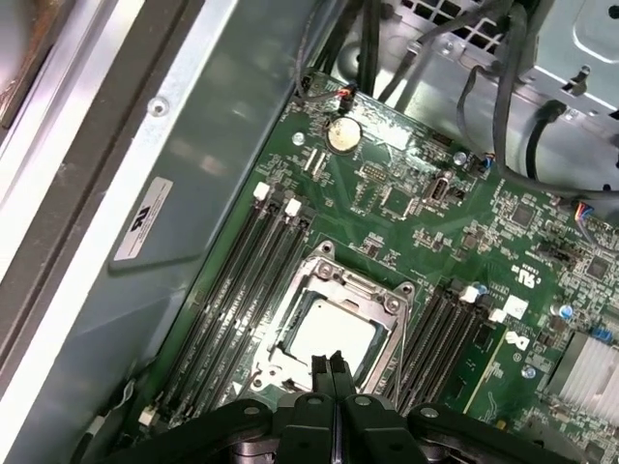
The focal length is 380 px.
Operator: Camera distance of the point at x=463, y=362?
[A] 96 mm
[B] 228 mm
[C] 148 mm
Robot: B
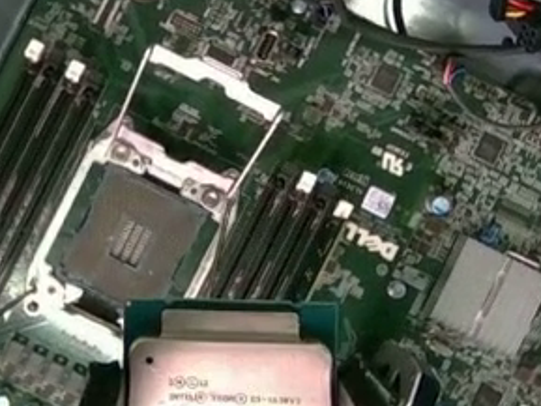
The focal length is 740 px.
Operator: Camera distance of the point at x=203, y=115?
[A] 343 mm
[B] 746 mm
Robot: A
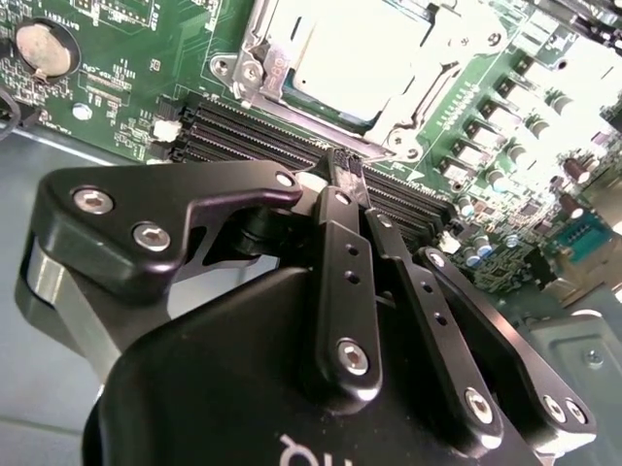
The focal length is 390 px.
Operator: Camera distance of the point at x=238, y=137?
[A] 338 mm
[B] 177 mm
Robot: B
